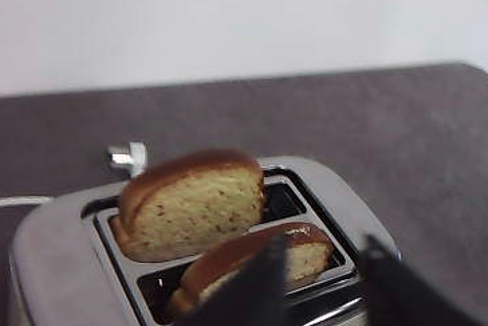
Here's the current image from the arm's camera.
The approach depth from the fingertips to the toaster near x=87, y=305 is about 17.7 centimeters.
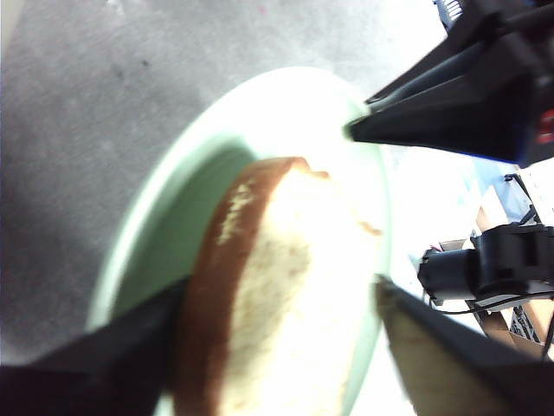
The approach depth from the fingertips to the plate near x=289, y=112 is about 6.0 centimeters.
